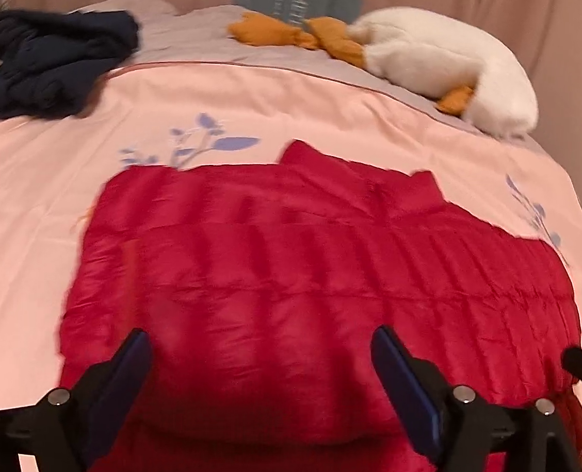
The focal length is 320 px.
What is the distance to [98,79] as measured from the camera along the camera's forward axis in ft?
1.23

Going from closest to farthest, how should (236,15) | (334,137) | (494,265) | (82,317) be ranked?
1. (82,317)
2. (494,265)
3. (334,137)
4. (236,15)

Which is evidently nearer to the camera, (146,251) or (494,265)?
(146,251)

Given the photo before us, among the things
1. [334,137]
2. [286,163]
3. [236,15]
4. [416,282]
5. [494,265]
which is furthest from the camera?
[236,15]

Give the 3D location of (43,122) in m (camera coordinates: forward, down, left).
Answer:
(0.348, -0.178, 0.368)

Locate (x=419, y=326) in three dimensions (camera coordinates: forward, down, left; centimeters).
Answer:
(16.9, 5.1, -7.5)

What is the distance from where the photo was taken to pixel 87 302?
6.08 inches

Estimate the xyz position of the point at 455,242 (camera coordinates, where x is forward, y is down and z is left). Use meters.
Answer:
(0.224, 0.004, -0.128)

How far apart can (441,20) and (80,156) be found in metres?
0.74

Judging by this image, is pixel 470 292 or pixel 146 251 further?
pixel 470 292

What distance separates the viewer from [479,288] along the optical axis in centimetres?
19.6

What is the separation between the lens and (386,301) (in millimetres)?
175

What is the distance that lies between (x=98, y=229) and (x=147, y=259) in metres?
0.05

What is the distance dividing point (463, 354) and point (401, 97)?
0.47 metres

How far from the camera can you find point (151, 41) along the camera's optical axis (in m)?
0.54

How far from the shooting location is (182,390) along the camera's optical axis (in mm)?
126

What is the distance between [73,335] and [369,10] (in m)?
1.25

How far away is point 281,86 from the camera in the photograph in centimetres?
44.4

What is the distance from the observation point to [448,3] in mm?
852

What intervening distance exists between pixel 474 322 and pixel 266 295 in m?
0.14

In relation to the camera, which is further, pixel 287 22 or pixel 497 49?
pixel 287 22

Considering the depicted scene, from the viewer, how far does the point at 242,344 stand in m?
0.14

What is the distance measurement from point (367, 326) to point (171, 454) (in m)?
0.12
